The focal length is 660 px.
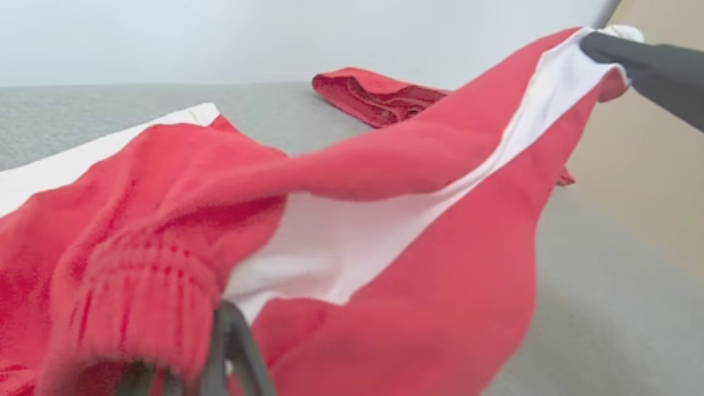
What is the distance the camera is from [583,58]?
1.025 feet

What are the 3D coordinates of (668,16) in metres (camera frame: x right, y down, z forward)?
(0.501, -0.288, 1.283)

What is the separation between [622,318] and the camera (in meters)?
0.503

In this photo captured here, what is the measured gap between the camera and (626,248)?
643 mm

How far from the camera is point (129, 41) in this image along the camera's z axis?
26.18 inches

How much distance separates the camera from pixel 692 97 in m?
0.315

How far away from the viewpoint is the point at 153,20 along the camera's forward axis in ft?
2.225

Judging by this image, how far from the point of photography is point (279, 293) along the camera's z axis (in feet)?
0.441

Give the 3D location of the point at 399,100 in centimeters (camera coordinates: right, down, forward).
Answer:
(3.5, -8.0, 60.0)

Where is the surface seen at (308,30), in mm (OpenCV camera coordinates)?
(-58, -204, 862)

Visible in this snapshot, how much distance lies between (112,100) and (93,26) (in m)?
0.214

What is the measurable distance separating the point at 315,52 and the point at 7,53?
41.9 cm

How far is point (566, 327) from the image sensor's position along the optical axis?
0.444m

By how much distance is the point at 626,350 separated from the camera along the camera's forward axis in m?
0.460

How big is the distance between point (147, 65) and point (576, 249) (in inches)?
17.56
